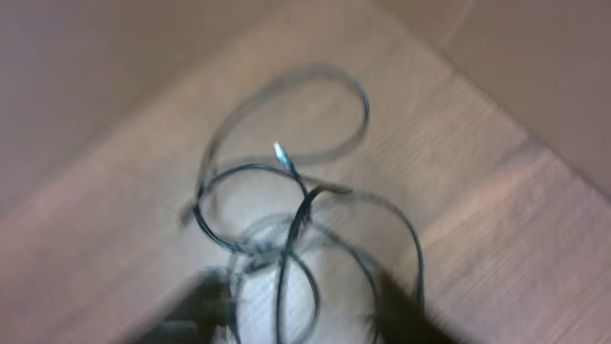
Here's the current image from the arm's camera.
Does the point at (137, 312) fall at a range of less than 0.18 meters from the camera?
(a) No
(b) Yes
a

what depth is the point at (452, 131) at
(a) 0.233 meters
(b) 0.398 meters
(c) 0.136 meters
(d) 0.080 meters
b

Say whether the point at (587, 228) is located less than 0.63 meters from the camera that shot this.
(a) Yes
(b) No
a

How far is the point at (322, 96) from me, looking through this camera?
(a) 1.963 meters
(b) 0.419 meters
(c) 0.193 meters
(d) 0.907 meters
b

